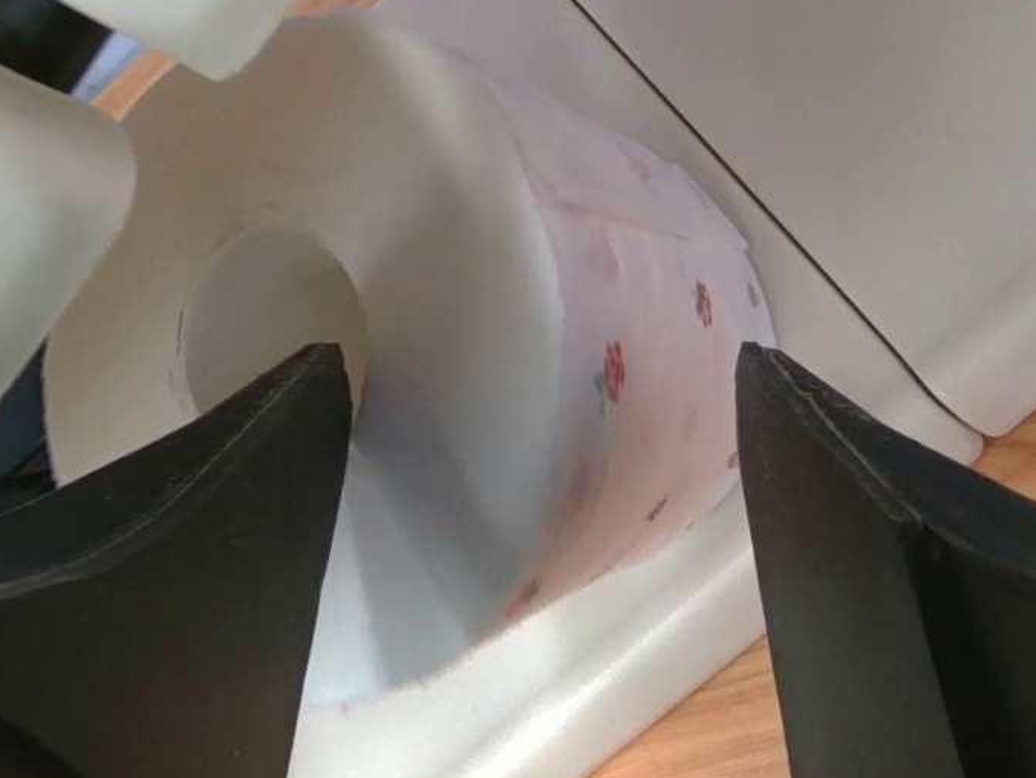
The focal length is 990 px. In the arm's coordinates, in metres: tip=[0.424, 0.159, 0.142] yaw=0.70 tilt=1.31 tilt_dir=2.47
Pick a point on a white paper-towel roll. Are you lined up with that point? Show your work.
White paper-towel roll: pixel (387, 207)
Where the gripper would land if lowered vertically: (536, 376)
Offset right in the picture ≈ -0.014 m
Offset up in the picture ≈ 0.025 m
Picture right, in the arm's axes = (cos(yaw), sin(yaw)) = (cos(0.70), sin(0.70)) = (0.765, 0.644)
Picture up, in the arm's axes = (-sin(yaw), cos(yaw)) = (-0.644, 0.765)
Move = offset right · picture right + offset up · picture up = -0.014 · (0.765, 0.644) + 0.025 · (-0.644, 0.765) = (-0.027, 0.010) m
Goal = tip + move = (0.424, 0.159) + (-0.027, 0.010) = (0.397, 0.169) m
Distance to move = √((-0.027)² + 0.010²) = 0.029 m
Lined up (within 0.02 m)? 0.029 ≥ 0.02, so no
